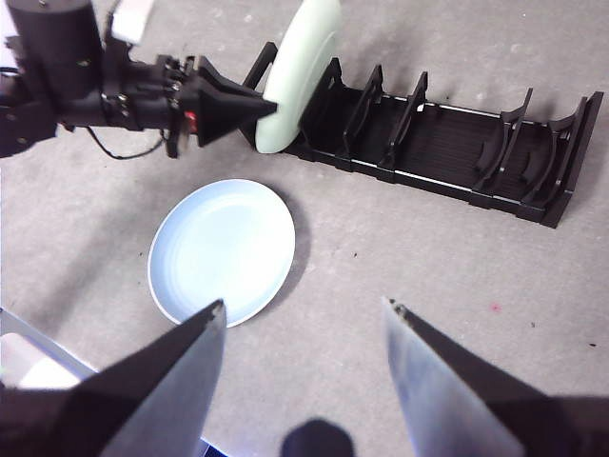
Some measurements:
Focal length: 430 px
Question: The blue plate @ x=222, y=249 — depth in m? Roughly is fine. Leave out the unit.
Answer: 0.56

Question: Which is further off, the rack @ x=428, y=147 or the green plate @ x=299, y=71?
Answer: rack

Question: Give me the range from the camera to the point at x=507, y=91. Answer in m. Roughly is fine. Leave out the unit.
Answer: 0.53

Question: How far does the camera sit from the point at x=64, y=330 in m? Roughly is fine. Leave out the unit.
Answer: 0.58

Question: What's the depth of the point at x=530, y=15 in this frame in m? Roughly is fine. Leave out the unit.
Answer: 0.57

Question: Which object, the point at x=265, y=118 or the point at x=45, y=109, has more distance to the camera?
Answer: point at x=265, y=118

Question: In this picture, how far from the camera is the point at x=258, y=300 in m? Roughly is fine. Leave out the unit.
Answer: 0.51

